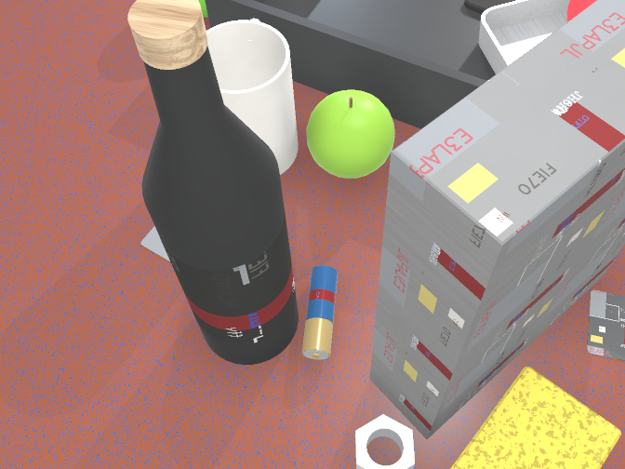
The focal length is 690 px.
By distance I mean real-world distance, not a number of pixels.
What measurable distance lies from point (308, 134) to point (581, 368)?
279mm

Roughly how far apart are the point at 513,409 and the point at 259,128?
0.920 ft

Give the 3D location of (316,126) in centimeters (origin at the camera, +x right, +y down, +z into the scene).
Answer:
(0.3, -8.8, 56.3)

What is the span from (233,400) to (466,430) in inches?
6.61

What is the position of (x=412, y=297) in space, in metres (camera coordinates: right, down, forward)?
(0.051, 0.032, 0.351)

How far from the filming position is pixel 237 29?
0.55 meters

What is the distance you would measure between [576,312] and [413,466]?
7.03 inches

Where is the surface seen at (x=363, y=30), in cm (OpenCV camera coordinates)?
(5.1, -20.6, 69.5)

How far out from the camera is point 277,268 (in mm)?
426

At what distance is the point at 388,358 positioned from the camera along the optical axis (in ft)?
1.46

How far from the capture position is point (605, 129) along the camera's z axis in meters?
0.28

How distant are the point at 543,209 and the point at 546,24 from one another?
0.48m

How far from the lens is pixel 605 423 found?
44.9 cm

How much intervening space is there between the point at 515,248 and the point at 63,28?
602mm

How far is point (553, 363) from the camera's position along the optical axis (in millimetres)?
511

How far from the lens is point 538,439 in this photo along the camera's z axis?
44.6 cm

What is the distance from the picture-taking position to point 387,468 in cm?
45.6

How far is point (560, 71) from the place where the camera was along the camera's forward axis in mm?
296
